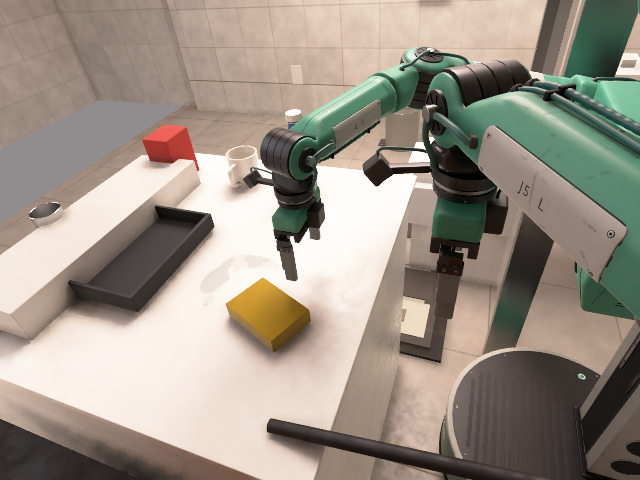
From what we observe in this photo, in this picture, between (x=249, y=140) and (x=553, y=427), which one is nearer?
(x=553, y=427)

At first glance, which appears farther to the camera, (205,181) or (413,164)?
(205,181)

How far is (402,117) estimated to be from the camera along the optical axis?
9.330 feet

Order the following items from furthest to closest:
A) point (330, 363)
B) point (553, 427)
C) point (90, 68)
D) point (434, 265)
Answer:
point (90, 68) → point (434, 265) → point (553, 427) → point (330, 363)

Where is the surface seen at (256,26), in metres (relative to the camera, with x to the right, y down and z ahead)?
(-0.529, -1.778, 3.335)

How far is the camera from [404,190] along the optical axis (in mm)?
1036

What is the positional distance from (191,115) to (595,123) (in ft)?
13.695

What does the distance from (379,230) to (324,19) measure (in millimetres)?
2780

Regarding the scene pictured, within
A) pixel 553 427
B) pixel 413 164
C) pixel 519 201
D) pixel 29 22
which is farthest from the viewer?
pixel 29 22

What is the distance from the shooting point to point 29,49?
3825 millimetres

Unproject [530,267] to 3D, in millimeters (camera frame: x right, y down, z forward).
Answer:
(658, 86, 1251)

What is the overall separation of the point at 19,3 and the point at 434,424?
4813 mm

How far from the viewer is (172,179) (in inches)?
40.78

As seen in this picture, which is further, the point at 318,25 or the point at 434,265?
the point at 318,25

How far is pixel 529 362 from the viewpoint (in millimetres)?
1281

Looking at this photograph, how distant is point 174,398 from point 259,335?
6.37 inches

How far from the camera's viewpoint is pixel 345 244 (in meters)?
0.887

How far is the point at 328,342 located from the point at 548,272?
166.4 cm

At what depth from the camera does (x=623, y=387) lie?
89.7 centimetres

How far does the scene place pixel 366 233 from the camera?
91.1 centimetres

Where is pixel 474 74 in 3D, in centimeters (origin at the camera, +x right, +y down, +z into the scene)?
(12.8, -13.7, 33.1)

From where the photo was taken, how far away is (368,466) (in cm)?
120.3

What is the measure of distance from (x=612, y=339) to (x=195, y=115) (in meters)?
3.749
